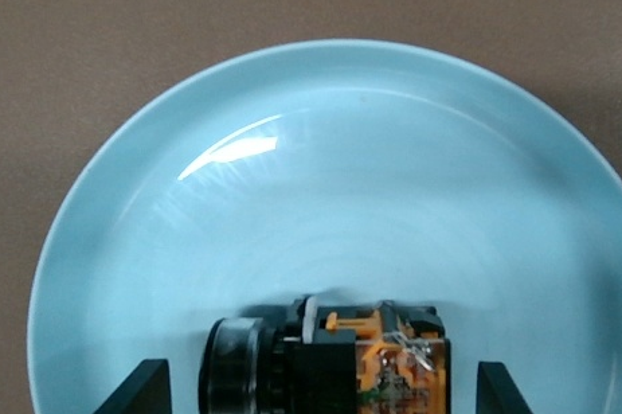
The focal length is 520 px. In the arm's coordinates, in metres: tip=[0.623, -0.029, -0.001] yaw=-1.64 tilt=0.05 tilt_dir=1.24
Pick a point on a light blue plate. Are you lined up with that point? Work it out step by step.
Light blue plate: pixel (352, 148)
Spot straight below the gripper: (323, 390)
Error right in the image ≈ 0.012 m
Error up in the image ≈ 0.076 m
Image right, in the arm's axes = (cos(yaw), sin(yaw)) = (cos(-1.64), sin(-1.64)) = (-0.069, -0.998)
Image up, in the arm's axes = (-sin(yaw), cos(yaw)) = (0.998, -0.069)
Move = error right * image right + error up * image up = 0.012 * (-0.069, -0.998) + 0.076 * (0.998, -0.069) = (0.075, -0.017) m
Target = tip + move = (0.623, -0.029) + (0.075, -0.017) = (0.698, -0.046) m
Distance to move = sqrt(0.075^2 + (-0.017)^2) = 0.077 m
Lined up (within 0.02 m)? 0.077 >= 0.02, so no
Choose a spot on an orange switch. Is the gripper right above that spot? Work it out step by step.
Orange switch: pixel (359, 390)
Spot straight below the gripper: (323, 390)
Error right in the image ≈ 0.013 m
Error up in the image ≈ 0.013 m
Image right, in the arm's axes = (cos(yaw), sin(yaw)) = (cos(-1.64), sin(-1.64)) = (-0.069, -0.998)
Image up, in the arm's axes = (-sin(yaw), cos(yaw)) = (0.998, -0.069)
Move = error right * image right + error up * image up = 0.013 * (-0.069, -0.998) + 0.013 * (0.998, -0.069) = (0.012, -0.014) m
Target = tip + move = (0.623, -0.029) + (0.012, -0.014) = (0.635, -0.043) m
Distance to move = sqrt(0.012^2 + (-0.014)^2) = 0.018 m
Lined up (within 0.02 m)? 0.018 < 0.02, so yes
